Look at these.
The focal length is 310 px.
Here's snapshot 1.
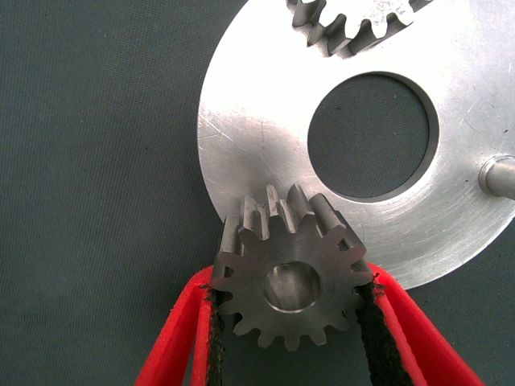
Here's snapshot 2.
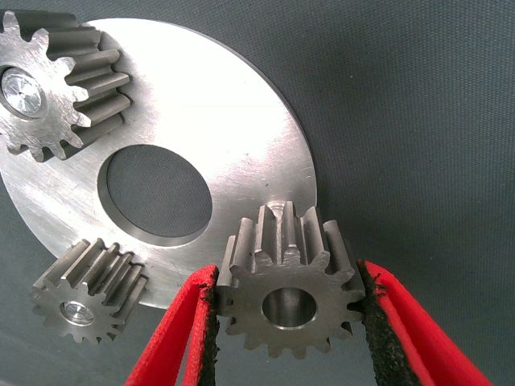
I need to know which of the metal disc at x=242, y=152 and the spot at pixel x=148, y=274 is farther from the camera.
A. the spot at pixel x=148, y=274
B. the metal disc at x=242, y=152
A. the spot at pixel x=148, y=274

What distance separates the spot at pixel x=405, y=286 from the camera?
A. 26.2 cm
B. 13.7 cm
B. 13.7 cm

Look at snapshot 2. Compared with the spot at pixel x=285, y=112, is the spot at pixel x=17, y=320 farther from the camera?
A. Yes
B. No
A. Yes

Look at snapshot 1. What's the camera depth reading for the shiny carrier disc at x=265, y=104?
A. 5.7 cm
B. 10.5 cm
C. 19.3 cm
B. 10.5 cm

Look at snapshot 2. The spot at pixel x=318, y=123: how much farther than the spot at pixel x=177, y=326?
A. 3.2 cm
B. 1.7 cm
A. 3.2 cm

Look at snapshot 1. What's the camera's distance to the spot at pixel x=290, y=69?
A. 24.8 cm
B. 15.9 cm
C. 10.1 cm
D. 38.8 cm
C. 10.1 cm

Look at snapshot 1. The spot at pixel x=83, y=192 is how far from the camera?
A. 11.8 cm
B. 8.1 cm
A. 11.8 cm

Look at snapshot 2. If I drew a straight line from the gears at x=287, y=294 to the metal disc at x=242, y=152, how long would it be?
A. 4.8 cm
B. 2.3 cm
A. 4.8 cm

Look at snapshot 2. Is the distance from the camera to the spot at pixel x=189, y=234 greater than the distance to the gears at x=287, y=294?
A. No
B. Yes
B. Yes

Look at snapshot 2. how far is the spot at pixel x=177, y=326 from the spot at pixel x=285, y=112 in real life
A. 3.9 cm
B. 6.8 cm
B. 6.8 cm

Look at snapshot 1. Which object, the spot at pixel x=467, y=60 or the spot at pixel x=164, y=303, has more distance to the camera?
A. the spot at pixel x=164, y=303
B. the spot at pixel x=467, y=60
A. the spot at pixel x=164, y=303

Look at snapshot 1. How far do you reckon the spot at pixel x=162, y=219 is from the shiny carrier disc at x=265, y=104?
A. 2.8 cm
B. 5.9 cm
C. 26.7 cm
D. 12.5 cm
B. 5.9 cm

